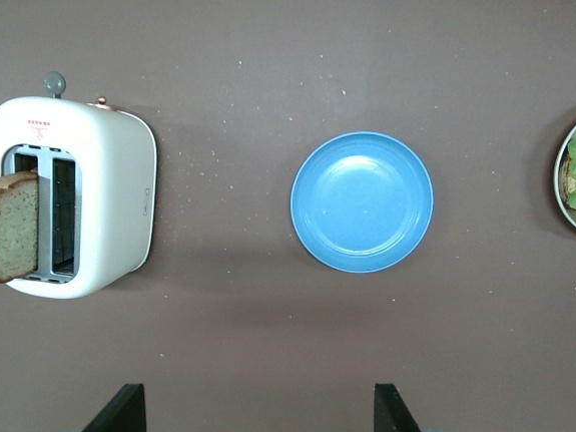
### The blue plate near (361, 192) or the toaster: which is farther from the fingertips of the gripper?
the blue plate

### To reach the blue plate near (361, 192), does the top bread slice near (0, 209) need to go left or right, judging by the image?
right

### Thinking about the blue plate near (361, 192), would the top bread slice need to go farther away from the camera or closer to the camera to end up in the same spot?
farther

